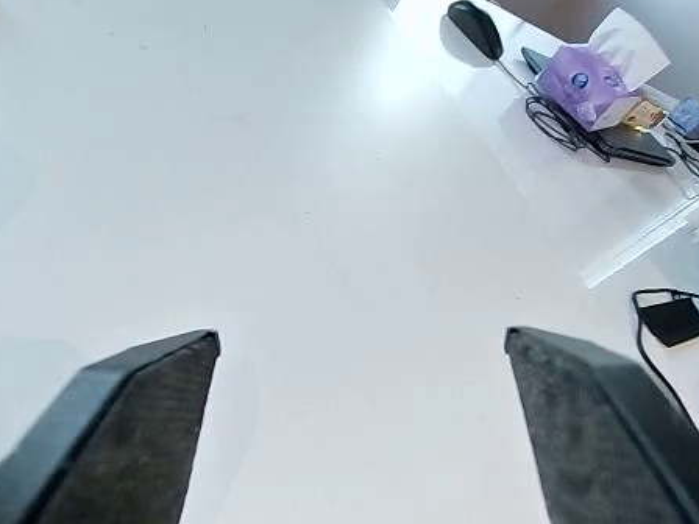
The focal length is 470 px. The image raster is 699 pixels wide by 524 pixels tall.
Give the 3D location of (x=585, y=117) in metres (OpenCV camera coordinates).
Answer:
(0.332, -0.201, 0.671)

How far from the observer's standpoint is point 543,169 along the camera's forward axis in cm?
53.7

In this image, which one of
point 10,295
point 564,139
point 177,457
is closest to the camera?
point 177,457

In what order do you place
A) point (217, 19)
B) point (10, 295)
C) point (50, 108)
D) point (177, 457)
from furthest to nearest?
point (217, 19) > point (50, 108) > point (10, 295) > point (177, 457)

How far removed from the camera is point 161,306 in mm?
208

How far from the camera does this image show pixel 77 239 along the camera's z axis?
0.687 feet

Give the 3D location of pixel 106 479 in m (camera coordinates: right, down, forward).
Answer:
(-0.032, 0.029, 0.062)

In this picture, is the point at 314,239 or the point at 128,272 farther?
the point at 314,239

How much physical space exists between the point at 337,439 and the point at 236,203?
0.453ft

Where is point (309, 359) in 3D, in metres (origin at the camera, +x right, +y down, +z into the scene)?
(-0.019, 0.047, 0.225)

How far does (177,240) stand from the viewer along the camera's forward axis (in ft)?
0.765

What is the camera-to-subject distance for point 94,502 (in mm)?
60

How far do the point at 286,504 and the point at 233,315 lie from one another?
87 millimetres

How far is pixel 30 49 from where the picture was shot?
0.868 feet

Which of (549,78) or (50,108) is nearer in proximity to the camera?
(50,108)

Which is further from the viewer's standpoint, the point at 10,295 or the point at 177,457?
the point at 10,295

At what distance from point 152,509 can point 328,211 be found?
24.1 cm

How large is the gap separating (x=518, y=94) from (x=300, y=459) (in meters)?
0.603

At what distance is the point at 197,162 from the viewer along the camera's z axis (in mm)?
272

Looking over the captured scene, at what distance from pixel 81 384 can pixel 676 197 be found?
2.967ft

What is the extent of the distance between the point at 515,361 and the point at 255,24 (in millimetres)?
378

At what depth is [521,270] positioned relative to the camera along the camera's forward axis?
0.377 metres

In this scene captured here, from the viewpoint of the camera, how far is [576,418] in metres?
0.070
